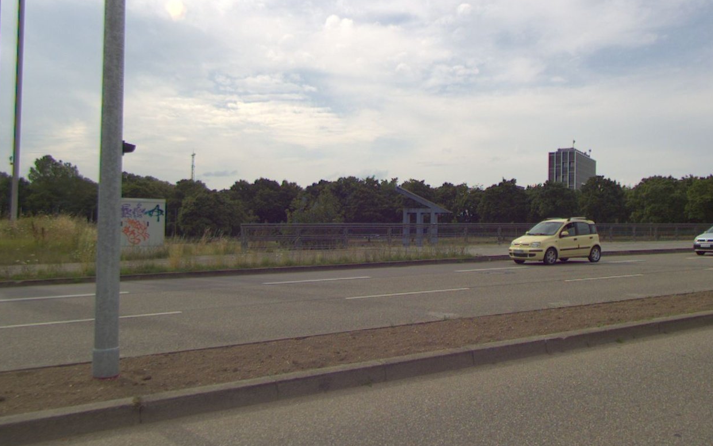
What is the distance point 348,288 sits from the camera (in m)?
11.4

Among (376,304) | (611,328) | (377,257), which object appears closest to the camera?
(611,328)

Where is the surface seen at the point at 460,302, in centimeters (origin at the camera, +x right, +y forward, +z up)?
(174, 942, -127)

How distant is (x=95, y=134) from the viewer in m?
4.40

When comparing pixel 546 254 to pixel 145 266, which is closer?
pixel 145 266

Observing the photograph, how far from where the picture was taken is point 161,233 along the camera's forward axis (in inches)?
852

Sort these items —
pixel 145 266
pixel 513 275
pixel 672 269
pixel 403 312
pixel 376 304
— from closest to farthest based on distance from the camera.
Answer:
pixel 403 312
pixel 376 304
pixel 513 275
pixel 672 269
pixel 145 266

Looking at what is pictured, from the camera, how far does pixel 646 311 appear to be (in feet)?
23.9

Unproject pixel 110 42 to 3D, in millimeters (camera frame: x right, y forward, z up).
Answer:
(-1879, 4322, 1325)

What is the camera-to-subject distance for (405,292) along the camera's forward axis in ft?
34.9

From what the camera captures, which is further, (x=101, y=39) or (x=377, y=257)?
(x=377, y=257)

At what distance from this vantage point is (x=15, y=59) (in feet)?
94.0

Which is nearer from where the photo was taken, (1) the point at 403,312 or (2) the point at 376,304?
(1) the point at 403,312

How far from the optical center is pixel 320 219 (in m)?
23.2

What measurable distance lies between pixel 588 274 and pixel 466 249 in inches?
320

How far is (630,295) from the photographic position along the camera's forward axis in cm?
896

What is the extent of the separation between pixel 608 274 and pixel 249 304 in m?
8.94

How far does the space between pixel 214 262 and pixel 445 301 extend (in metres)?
9.28

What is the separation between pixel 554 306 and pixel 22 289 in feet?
36.4

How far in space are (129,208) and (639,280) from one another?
55.7ft

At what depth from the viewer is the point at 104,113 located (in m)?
4.42

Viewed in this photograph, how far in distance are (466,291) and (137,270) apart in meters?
9.47

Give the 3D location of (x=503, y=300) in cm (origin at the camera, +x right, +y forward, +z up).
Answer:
(244, 937, -124)
